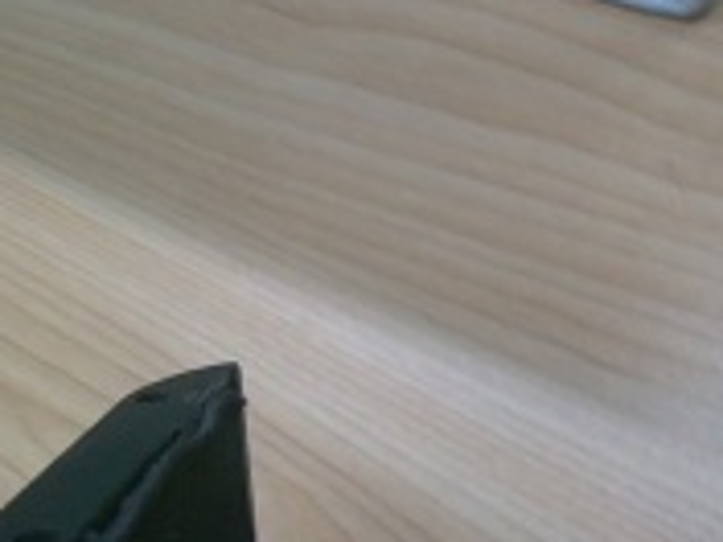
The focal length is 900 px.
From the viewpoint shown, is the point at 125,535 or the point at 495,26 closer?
the point at 125,535

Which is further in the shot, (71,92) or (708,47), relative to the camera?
(71,92)

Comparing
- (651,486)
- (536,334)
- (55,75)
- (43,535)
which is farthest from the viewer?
(55,75)

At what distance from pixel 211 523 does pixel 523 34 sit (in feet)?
0.502

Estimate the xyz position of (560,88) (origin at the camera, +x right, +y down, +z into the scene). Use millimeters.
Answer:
(44, -40, 195)

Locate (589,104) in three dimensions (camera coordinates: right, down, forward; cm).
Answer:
(4.9, -3.6, 19.0)

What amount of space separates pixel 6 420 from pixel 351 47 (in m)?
0.109

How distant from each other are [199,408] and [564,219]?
10.6cm

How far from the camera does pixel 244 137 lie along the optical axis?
0.667 feet

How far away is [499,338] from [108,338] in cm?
7.4

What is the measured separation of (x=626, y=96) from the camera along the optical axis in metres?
0.190

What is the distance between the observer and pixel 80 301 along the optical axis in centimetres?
18.5

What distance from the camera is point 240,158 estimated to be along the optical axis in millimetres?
200

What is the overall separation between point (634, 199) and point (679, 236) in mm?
13

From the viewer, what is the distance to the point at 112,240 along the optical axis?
0.193 meters

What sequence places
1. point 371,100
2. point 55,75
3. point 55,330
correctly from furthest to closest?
point 55,75, point 371,100, point 55,330

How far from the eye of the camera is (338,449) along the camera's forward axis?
0.155 metres

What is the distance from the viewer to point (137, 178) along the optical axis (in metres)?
0.202

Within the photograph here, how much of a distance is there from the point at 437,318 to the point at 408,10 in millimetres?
87

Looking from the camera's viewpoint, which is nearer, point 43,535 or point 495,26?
point 43,535

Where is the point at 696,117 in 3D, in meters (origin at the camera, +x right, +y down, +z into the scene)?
(0.071, -0.033, 0.183)

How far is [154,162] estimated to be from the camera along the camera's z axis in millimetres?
204

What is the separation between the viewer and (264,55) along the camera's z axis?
217mm
